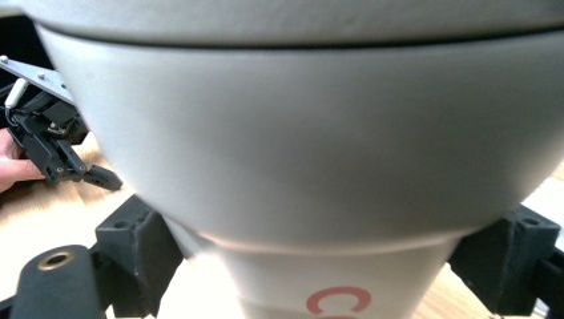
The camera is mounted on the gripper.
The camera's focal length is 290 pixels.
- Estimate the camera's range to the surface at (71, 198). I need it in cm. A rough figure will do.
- 35cm
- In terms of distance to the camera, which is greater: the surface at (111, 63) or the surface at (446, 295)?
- The surface at (446, 295)
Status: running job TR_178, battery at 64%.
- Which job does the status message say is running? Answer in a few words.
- Job TR_178
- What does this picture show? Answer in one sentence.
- A smooth, pale grey-white, rounded object with a red marking fills most of the view, with black gripper parts at the lower corners and a hand and another black device on the left.
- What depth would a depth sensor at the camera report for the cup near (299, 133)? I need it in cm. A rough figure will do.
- 4cm
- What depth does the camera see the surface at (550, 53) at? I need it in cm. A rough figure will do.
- 4cm
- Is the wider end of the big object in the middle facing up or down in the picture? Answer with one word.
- Up
